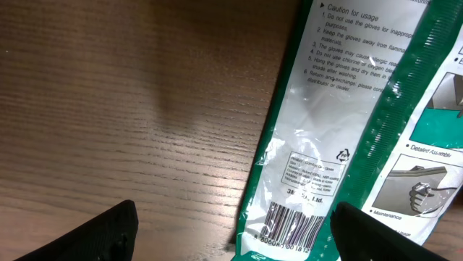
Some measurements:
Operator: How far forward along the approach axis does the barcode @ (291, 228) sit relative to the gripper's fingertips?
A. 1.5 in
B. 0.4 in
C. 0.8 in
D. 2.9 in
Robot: A
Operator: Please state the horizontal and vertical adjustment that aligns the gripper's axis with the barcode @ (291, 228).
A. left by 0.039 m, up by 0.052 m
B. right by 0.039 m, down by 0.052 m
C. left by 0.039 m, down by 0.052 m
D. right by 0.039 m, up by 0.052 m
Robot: B
